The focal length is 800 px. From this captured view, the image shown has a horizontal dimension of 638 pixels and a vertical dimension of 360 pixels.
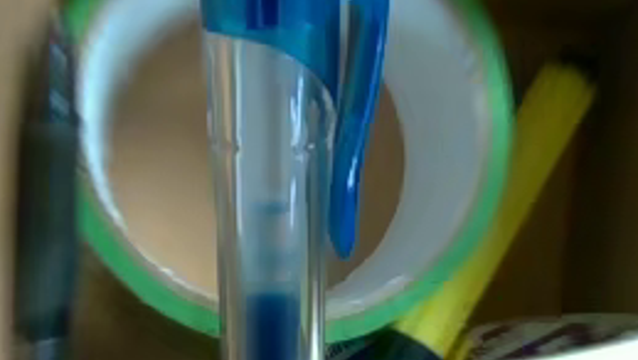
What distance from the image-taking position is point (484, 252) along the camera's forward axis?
0.177m

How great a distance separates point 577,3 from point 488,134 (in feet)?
0.202

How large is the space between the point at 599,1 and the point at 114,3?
0.117m

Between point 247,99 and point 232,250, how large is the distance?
0.048 ft

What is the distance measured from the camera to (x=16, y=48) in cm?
13.9

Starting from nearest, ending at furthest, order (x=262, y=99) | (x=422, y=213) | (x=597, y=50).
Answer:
1. (x=262, y=99)
2. (x=422, y=213)
3. (x=597, y=50)

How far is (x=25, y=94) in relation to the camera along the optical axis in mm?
140

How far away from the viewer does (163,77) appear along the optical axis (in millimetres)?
189

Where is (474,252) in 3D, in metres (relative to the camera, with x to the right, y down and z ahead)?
(0.031, 0.015, 0.162)

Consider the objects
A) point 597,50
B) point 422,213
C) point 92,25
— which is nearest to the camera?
point 92,25

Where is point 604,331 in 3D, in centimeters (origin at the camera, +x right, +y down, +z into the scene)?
(5.7, 3.1, 16.0)

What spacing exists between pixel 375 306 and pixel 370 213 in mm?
38

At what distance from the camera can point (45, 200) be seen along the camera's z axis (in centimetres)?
14.4

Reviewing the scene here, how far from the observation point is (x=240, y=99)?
7.3cm

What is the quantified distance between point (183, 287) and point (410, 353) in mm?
53

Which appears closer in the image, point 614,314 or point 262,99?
point 262,99

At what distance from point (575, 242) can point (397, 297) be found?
0.067 metres

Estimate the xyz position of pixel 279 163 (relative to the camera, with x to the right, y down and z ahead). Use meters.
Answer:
(-0.004, -0.001, 0.074)

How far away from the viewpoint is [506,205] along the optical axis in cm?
18.7

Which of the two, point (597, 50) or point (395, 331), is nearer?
point (395, 331)

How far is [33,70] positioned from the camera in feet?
0.463

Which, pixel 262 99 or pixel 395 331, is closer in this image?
pixel 262 99

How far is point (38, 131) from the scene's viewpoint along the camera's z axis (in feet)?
0.463
